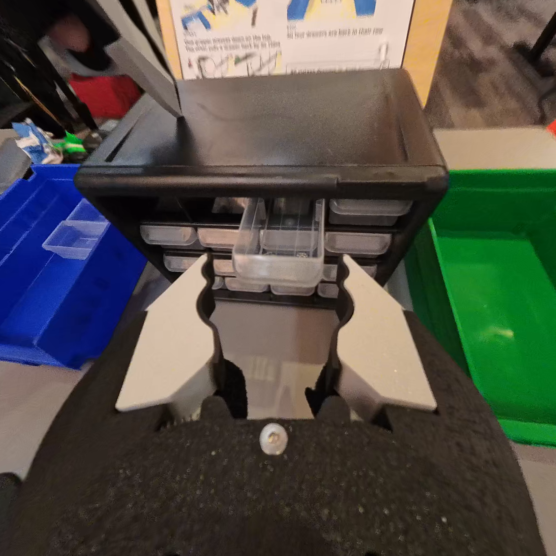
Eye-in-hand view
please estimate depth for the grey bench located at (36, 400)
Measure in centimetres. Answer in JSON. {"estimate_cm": 30.1}
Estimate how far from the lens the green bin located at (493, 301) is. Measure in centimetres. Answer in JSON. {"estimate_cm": 31.4}
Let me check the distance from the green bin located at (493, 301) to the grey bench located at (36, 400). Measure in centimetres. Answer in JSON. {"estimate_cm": 61.6}
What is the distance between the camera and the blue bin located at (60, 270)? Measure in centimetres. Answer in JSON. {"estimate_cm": 40.3}
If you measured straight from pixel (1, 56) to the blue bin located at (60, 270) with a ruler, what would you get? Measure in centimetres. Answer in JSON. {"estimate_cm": 112.8}
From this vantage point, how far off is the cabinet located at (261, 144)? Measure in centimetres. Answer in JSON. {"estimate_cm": 17.0}
